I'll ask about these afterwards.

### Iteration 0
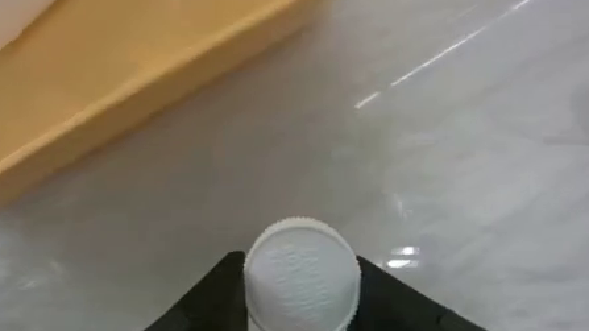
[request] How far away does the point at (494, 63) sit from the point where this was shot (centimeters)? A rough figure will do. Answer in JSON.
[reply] {"result_cm": 16}
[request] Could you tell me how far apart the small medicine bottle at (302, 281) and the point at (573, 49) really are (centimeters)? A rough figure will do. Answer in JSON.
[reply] {"result_cm": 14}
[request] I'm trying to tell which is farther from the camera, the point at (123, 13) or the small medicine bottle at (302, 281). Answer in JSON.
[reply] {"result": "point at (123, 13)"}

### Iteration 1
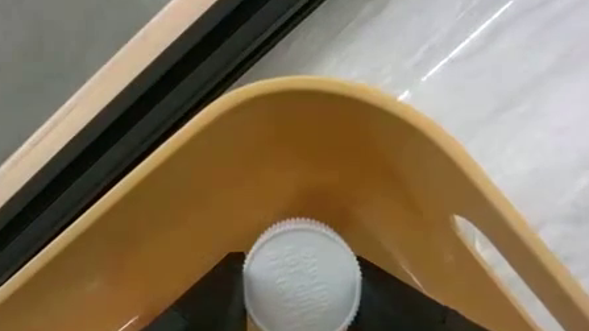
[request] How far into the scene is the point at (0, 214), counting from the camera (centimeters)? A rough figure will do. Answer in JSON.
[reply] {"result_cm": 15}

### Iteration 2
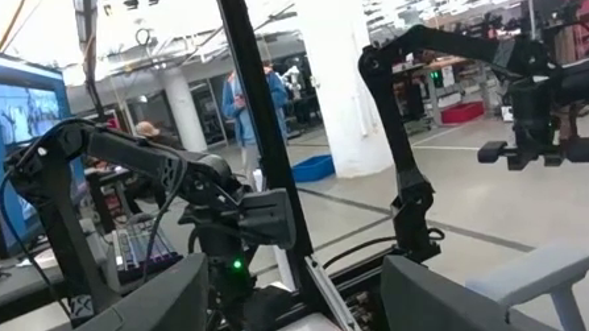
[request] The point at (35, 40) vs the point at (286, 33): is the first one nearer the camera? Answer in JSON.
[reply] {"result": true}
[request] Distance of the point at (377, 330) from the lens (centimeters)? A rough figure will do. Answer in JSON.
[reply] {"result_cm": 78}
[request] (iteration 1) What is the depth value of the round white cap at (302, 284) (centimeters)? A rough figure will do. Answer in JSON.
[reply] {"result_cm": 9}
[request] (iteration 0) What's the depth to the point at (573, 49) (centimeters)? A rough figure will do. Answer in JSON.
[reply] {"result_cm": 16}
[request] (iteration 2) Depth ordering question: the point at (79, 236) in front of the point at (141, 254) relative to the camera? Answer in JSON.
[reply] {"result": true}
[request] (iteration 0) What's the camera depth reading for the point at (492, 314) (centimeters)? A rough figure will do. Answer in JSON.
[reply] {"result_cm": 16}
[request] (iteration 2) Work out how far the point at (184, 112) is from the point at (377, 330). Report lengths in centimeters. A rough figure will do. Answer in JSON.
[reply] {"result_cm": 473}
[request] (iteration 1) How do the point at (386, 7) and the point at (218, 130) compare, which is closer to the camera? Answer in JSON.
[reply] {"result": "point at (218, 130)"}
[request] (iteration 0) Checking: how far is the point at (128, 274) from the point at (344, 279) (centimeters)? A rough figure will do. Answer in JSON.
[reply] {"result_cm": 10}
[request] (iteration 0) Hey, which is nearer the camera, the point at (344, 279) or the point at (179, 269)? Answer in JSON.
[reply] {"result": "point at (344, 279)"}
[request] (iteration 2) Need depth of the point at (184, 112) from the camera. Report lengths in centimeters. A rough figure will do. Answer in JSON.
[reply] {"result_cm": 517}
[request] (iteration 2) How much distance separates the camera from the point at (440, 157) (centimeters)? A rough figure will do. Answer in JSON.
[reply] {"result_cm": 482}
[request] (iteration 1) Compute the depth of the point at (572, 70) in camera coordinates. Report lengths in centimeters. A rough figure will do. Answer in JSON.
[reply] {"result_cm": 15}
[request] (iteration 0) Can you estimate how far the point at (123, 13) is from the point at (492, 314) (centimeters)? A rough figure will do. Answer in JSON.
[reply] {"result_cm": 18}
